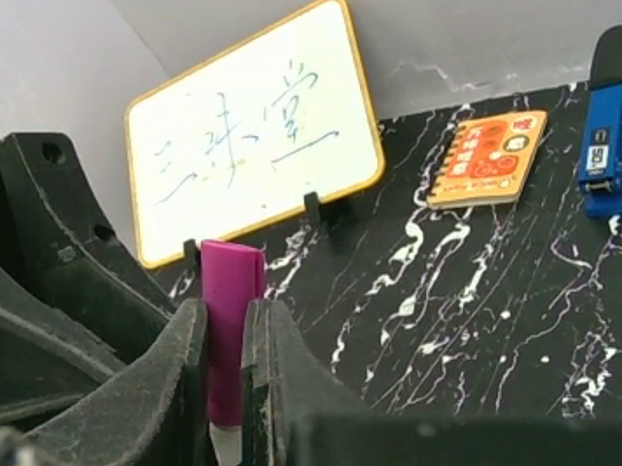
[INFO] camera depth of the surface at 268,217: 669 mm
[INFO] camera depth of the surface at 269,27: 724 mm
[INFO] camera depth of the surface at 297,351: 109 mm
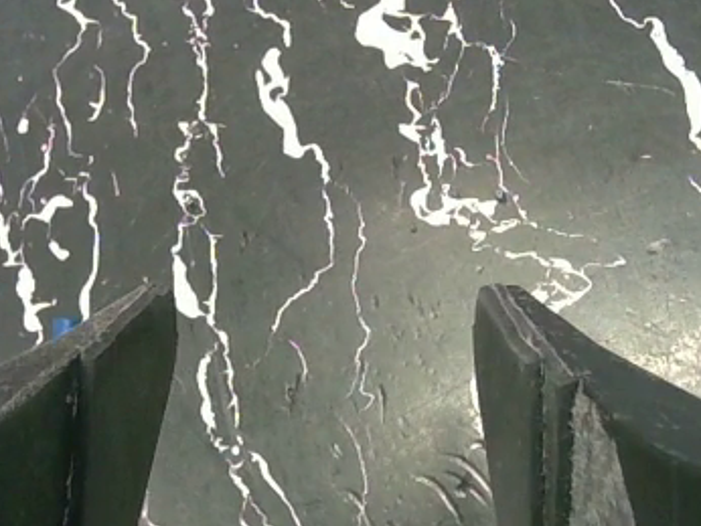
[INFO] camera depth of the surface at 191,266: 312 mm
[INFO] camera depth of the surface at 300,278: 296 mm
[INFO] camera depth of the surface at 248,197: 312 mm
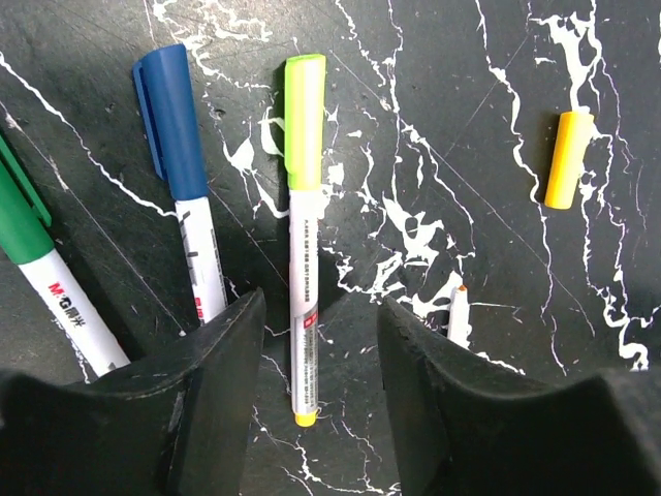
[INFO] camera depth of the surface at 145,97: 111 mm
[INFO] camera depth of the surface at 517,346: 219 mm
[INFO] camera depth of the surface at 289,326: 160 mm
